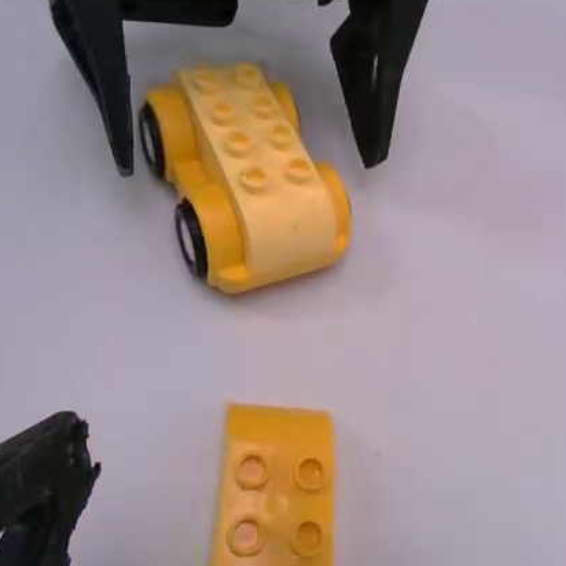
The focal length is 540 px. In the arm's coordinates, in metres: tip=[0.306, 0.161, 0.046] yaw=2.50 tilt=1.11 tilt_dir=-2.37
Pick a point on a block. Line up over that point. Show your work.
Block: pixel (272, 484)
Spot straight below the gripper: (282, 506)
Offset right in the image ≈ -0.003 m
Offset up in the image ≈ 0.005 m
Image right, in the arm's axes = (cos(yaw), sin(yaw)) = (cos(2.50), sin(2.50)) = (-0.801, 0.598)
Image up, in the arm's axes = (-sin(yaw), cos(yaw)) = (-0.598, -0.801)
Move = offset right × image right + offset up × image up = -0.003 × (-0.801, 0.598) + 0.005 × (-0.598, -0.801) = (-0.001, -0.006) m
Goal = tip + move = (0.306, 0.161) + (-0.001, -0.006) = (0.305, 0.155) m
Distance to move = √((-0.001)² + (-0.006)²) = 0.006 m
Lined up before moving (within 0.02 m)? 0.006 < 0.02, so yes
